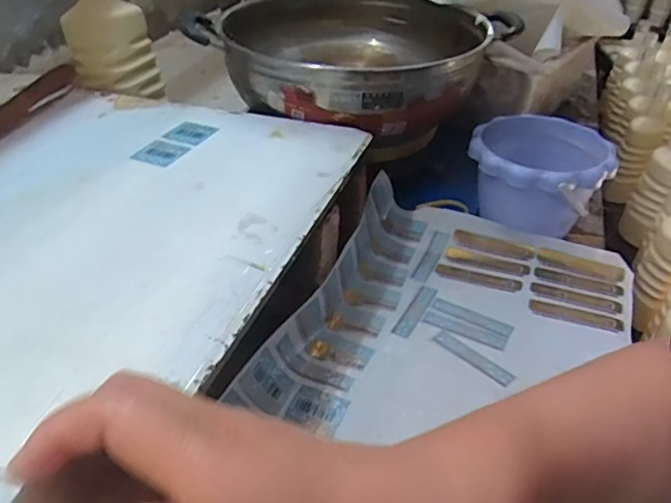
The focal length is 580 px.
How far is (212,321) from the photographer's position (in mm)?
397

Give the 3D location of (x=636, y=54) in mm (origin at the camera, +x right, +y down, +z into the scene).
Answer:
(829, -543, 1589)

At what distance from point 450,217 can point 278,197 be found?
0.257 meters

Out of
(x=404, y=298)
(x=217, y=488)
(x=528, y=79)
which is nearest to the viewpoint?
(x=217, y=488)

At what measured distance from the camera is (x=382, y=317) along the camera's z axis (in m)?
0.585

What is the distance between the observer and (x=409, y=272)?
645mm

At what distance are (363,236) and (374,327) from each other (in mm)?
117

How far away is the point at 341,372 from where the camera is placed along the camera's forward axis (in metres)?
0.525

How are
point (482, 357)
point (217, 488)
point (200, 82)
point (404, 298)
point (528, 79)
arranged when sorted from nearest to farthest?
point (217, 488) < point (482, 357) < point (404, 298) < point (528, 79) < point (200, 82)

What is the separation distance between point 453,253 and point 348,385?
0.227 m

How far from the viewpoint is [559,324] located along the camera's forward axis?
0.582 meters

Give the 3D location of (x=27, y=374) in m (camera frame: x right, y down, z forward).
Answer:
(-0.192, 0.077, 0.367)

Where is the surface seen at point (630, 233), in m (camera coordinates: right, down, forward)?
(0.587, -0.036, 1.146)

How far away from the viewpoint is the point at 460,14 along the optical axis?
2.498 ft

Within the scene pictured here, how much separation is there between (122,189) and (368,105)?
0.259 m

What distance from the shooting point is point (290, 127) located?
0.626 metres

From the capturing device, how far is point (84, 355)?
1.235 ft

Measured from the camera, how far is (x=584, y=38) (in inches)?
35.71

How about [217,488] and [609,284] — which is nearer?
[217,488]

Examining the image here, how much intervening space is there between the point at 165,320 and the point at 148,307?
0.070 feet

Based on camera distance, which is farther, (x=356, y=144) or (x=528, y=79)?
(x=528, y=79)

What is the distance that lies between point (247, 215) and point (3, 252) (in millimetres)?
197

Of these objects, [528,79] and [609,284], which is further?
[528,79]
